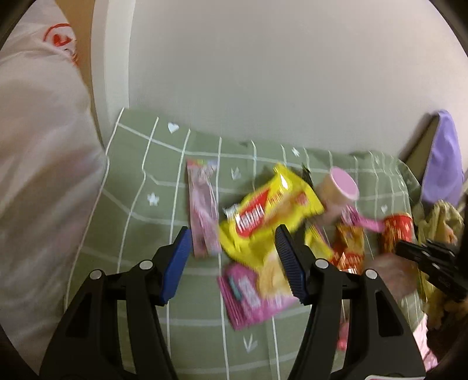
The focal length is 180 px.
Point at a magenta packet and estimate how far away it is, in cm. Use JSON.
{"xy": [251, 298], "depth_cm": 14.2}
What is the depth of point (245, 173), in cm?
23.6
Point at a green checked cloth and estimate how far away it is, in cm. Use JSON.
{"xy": [146, 205], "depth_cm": 17.7}
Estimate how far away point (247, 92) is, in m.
0.205
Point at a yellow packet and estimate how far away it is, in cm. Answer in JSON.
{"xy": [272, 216], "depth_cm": 19.1}
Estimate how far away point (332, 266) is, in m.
0.071
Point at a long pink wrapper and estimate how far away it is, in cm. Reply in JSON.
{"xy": [201, 205], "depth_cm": 19.1}
